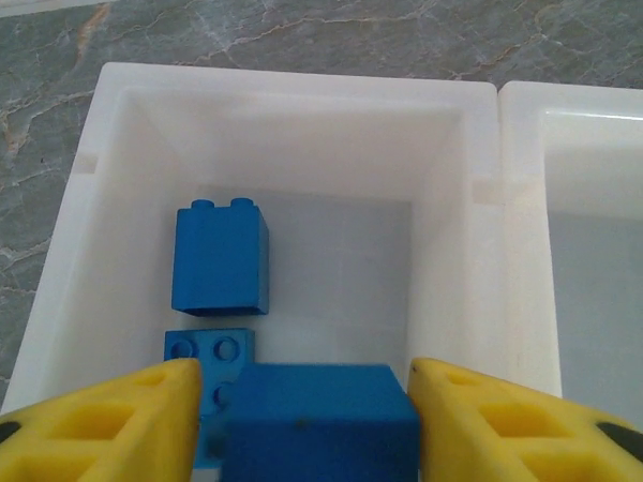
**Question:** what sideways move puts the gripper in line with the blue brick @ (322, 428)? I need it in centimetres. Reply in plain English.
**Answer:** It's 0.3 cm right.

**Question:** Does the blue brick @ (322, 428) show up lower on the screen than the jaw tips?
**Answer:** Yes.

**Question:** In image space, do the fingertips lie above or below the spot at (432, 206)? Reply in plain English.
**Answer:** In the photo, the fingertips are below the spot at (432, 206).

